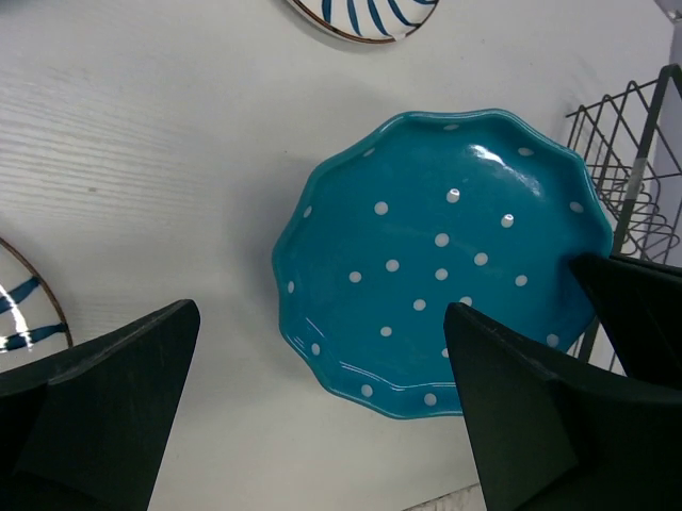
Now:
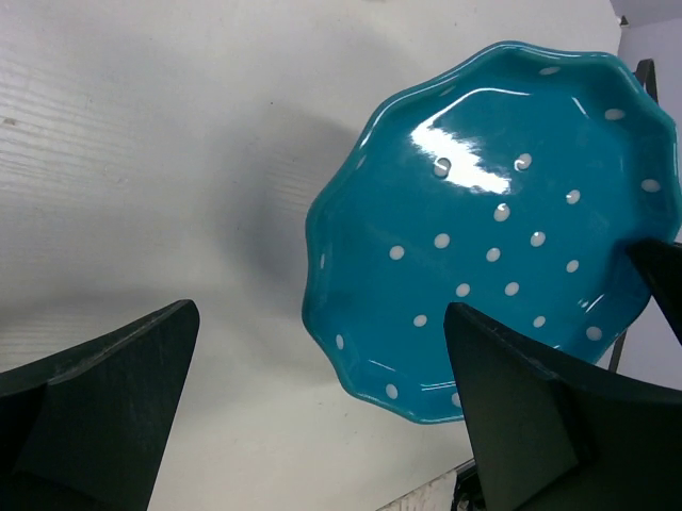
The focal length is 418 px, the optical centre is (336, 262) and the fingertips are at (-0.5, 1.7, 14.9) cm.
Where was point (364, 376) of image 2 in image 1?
[341, 377]
